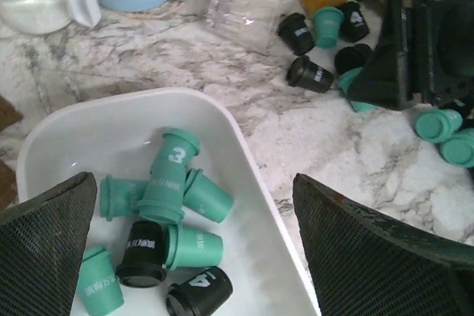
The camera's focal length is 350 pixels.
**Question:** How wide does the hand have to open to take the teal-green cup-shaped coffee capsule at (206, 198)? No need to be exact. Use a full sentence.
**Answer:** A gripper closing on the teal-green cup-shaped coffee capsule at (206, 198) needs an opening of about 1 inch.

